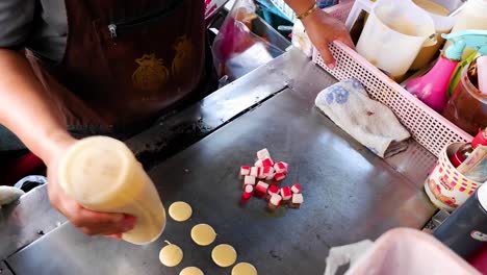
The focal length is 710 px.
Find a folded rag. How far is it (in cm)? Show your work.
Pixel: (363, 118)
Edge pixels: (325, 89), (405, 149)
Size in the image = √((405 − 325)² + (149 − 89)²) = 100 px
Physical size ≈ 19.5 cm
Depth = focal length × physical size ÷ size in the image = 710 × 19.5 ÷ 100 = 138.4 cm
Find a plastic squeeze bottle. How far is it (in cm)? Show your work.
Pixel: (112, 184)
Edge pixels: (71, 147), (162, 230)
Size in the image = √((162 − 71)² + (230 − 147)²) = 123 px
Physical size ≈ 17.6 cm
Depth = focal length × physical size ÷ size in the image = 710 × 17.6 ÷ 123 = 101.6 cm
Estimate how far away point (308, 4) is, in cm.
142.0
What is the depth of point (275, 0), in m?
1.843
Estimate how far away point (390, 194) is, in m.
1.296
